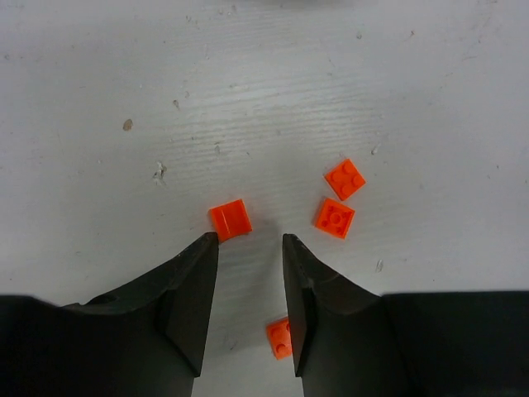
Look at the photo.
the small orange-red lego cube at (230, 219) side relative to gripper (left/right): left
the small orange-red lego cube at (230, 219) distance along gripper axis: 9 mm
